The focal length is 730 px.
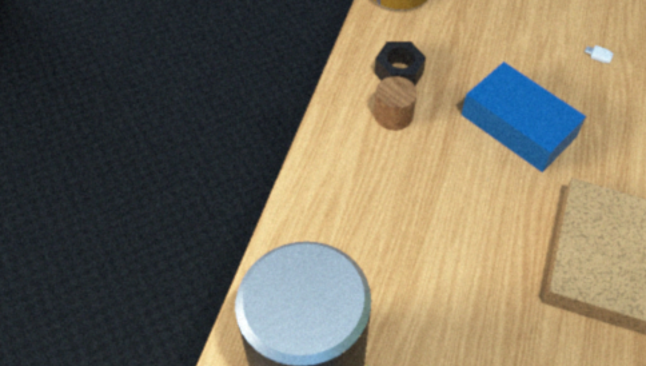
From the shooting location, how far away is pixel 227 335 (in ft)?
1.68

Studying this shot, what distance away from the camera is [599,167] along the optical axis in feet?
1.93

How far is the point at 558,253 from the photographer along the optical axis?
20.46 inches

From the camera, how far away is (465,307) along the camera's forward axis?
520 millimetres

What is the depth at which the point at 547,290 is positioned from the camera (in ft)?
1.68

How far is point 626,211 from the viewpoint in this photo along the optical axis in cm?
53.9

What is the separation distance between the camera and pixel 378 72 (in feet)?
2.09

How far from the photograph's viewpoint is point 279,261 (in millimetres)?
419

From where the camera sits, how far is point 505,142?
0.60m
